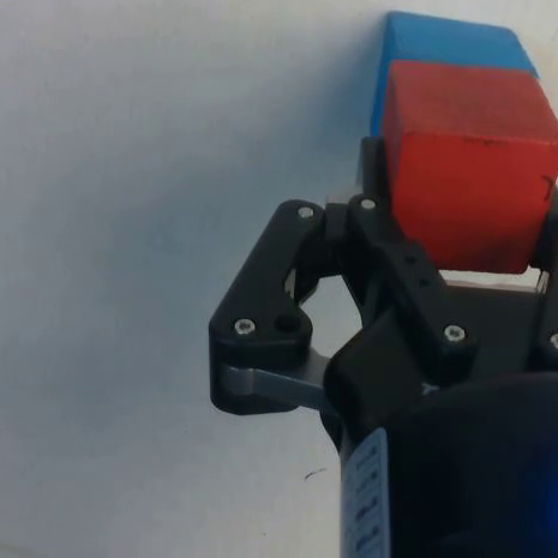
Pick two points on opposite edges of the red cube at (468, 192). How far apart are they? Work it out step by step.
True size ≈ 6.1 cm
Opposite edges: (462, 269), (479, 67)
Size in the image = √((479 - 462)² + (269 - 67)²) = 203 px
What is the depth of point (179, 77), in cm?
30.0
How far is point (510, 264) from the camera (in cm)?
20.3
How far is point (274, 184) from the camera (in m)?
0.331
